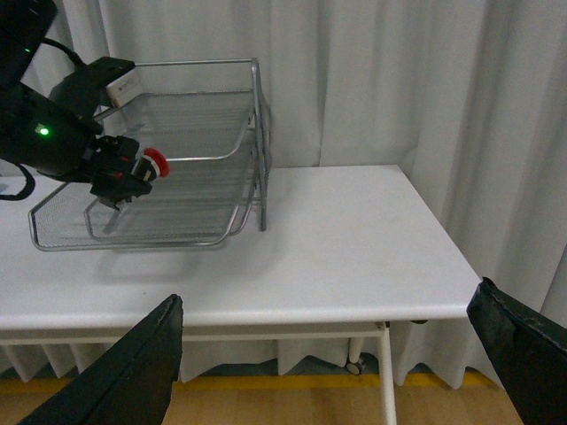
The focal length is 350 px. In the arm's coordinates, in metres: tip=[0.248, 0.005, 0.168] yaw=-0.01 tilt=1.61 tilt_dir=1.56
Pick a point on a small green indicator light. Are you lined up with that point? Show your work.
Small green indicator light: at (42, 133)
Going straight down, the gripper lands: below the image
Gap right in the image: about -0.205 m
Gap up in the image: about 0.205 m
Image right, in the arm's axes = (cos(yaw), sin(yaw)) = (cos(-0.01), sin(-0.01)) = (1.000, -0.010)
Image up, in the arm's axes = (-sin(yaw), cos(yaw)) = (0.010, 1.000)
Move = gap right * image right + gap up * image up = -0.205 * (1.000, -0.010) + 0.205 * (0.010, 1.000) = (-0.203, 0.207) m
Target = tip + move = (0.248, 0.005) + (-0.203, 0.207) = (0.045, 0.212) m
Distance to move = sqrt((-0.203)^2 + 0.207^2) = 0.290 m
Lined up (within 0.02 m)? 0.290 >= 0.02, so no
